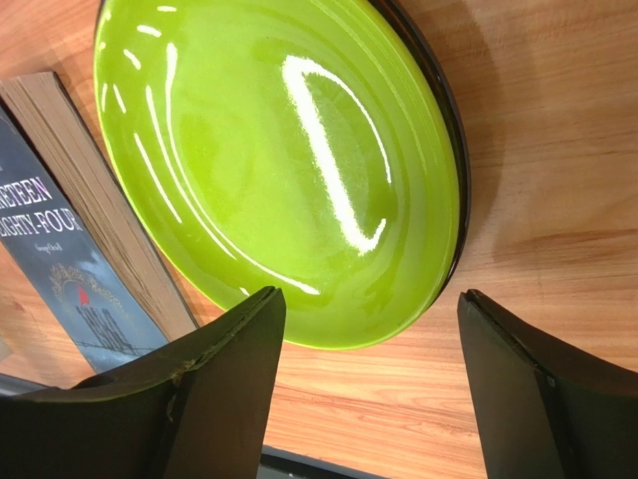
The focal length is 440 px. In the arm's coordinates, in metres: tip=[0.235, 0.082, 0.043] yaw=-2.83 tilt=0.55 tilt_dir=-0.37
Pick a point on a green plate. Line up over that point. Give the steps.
Green plate: at (279, 143)
Going straight down, the gripper lands at: (387, 271)
Gap right in the picture ≈ -0.044 m
Gap up in the picture ≈ 0.042 m
Picture right, in the arm's axes = (cos(yaw), sin(yaw)) = (cos(-2.83), sin(-2.83)) = (-0.952, -0.307)
Picture up, in the arm's axes = (-sin(yaw), cos(yaw)) = (0.307, -0.952)
Move = gap right × picture right + gap up × picture up = -0.044 × (-0.952, -0.307) + 0.042 × (0.307, -0.952) = (0.055, -0.026) m
Goal = tip + move = (0.235, 0.082) + (0.055, -0.026) = (0.290, 0.056) m
Length of the move = √(0.055² + (-0.026)²) = 0.061 m
Lined up already (within 0.02 m)? 0.061 ≥ 0.02, so no
